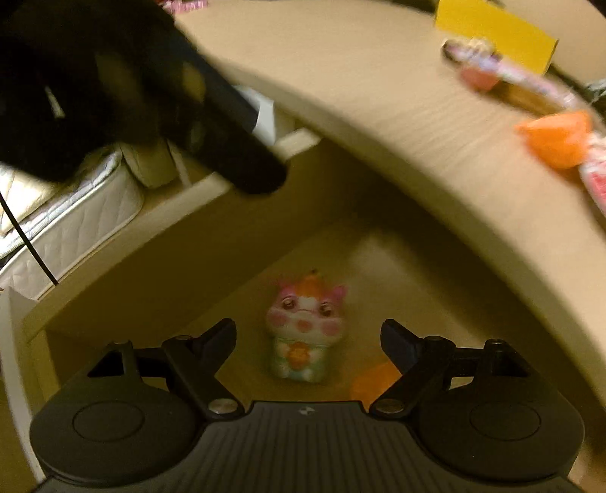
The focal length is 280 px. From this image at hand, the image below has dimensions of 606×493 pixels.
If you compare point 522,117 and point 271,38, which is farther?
point 271,38

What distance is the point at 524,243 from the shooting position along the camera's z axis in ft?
0.35

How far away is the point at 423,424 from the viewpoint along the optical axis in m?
0.05

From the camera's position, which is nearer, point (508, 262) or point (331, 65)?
point (508, 262)

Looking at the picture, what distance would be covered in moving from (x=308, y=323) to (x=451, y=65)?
1.007 feet

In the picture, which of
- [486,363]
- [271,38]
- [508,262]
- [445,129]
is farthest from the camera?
[271,38]

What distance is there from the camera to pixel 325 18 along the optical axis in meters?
0.31

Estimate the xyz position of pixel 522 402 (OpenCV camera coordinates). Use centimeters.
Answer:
(5.3, 3.5, 4.5)

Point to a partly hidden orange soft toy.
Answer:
[373, 383]

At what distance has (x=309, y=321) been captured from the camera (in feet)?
0.57

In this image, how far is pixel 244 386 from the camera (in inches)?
7.17

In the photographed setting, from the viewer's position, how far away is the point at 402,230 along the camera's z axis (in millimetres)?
254

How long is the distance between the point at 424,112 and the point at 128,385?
201mm

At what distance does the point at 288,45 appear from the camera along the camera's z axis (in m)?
0.21

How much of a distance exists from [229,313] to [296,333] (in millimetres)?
64

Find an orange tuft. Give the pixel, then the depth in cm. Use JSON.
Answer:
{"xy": [310, 288], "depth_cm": 18.8}

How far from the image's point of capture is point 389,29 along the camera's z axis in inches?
11.84

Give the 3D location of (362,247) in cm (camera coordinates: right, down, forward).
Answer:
(5.2, -0.6, 24.3)

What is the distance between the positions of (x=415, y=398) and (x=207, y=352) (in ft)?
0.24
